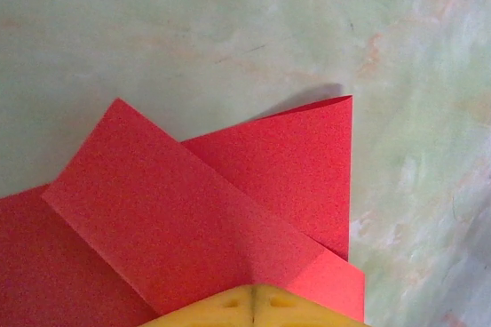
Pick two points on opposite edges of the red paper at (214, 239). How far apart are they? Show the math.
Actual size ≈ 3.1 cm
Endpoints: (162, 313), (246, 196)
Size in pixels = √((246 − 162)² + (313 − 196)²) = 144 px
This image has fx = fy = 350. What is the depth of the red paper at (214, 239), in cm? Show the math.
Depth = focal length × actual size ÷ size in pixels = 350 × 3.1 ÷ 144 = 7.5 cm
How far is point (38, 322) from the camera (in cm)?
6.1
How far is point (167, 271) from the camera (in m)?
0.07
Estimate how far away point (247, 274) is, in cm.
8.7
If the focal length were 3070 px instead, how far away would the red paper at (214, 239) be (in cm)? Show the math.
Depth = focal length × actual size ÷ size in pixels = 3070 × 3.1 ÷ 144 = 66.1 cm
